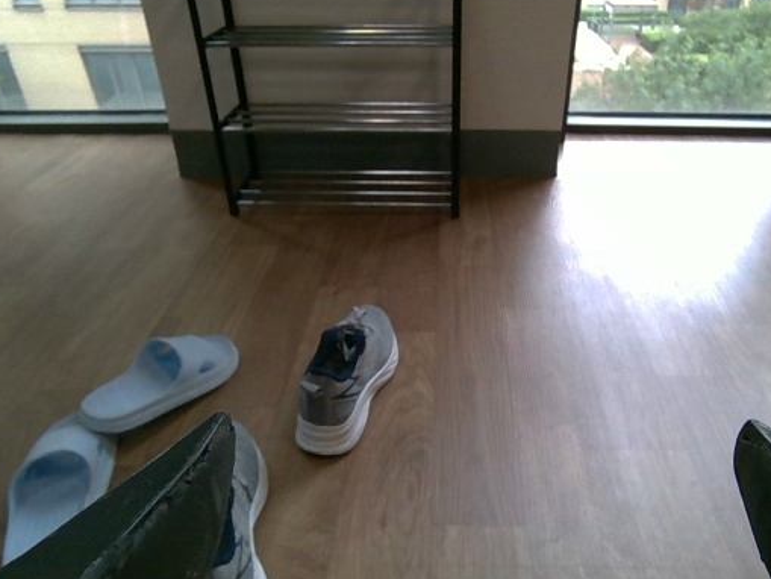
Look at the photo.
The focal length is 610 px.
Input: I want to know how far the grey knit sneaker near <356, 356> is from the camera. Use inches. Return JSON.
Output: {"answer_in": 28.6}
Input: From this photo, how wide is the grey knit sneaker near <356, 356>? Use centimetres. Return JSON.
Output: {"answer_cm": 8.8}
